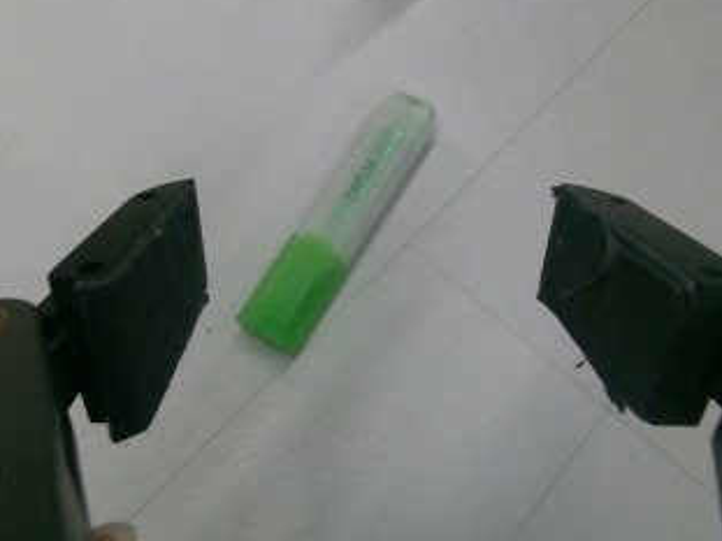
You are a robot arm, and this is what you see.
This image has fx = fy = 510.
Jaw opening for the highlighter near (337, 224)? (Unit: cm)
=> 2.3 centimetres
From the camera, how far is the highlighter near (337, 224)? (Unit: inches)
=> 7.6 inches
